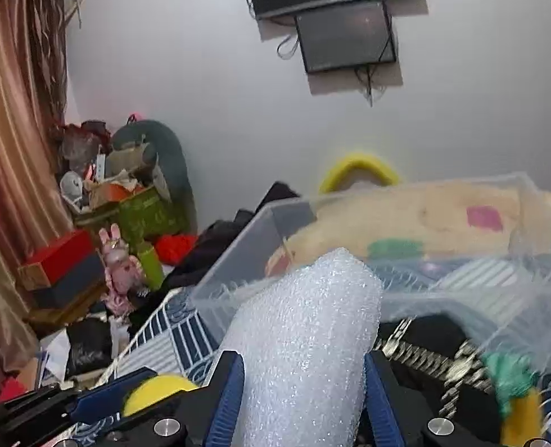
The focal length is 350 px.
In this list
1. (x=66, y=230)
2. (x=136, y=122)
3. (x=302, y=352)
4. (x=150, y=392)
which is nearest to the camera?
(x=302, y=352)

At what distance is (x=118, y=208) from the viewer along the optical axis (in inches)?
60.07

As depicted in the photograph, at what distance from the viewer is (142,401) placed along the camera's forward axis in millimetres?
146

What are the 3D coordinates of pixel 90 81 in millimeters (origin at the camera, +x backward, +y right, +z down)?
(-1870, -1179, -952)

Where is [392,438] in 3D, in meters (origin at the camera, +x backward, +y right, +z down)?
(-0.068, 0.028, 0.051)

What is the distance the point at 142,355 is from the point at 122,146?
1748mm

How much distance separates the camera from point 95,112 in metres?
1.943

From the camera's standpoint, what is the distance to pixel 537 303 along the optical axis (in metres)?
0.136

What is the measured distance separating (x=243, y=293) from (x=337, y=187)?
1.424 m

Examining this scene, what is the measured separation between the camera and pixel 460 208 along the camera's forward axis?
28.3 centimetres

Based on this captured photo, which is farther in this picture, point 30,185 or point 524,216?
point 30,185

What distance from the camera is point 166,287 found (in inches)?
34.60

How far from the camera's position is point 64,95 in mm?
1877

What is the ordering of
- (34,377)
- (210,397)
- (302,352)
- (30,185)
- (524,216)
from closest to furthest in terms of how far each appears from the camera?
1. (210,397)
2. (302,352)
3. (524,216)
4. (34,377)
5. (30,185)

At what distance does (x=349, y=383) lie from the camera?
9.9cm

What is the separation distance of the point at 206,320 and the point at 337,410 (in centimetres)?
16.2

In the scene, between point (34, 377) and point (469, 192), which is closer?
point (469, 192)

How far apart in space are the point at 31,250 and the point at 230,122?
124.0cm

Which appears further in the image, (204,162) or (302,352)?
(204,162)

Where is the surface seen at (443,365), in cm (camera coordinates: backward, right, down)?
(-10.5, 6.0, 4.9)

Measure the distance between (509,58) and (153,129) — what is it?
1772mm

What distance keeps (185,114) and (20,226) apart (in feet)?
3.456

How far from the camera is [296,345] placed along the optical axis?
0.109 m
